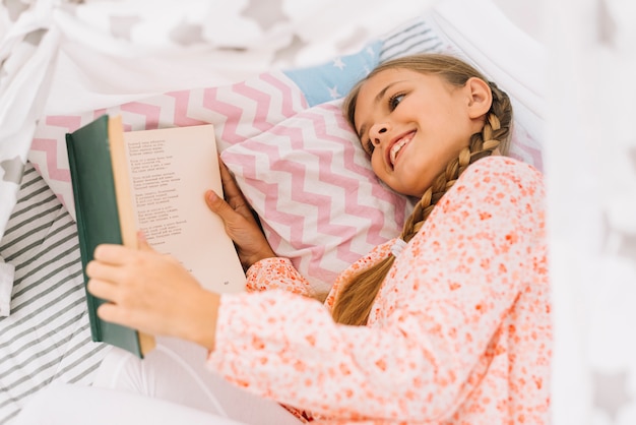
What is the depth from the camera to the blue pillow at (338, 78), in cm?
136.2
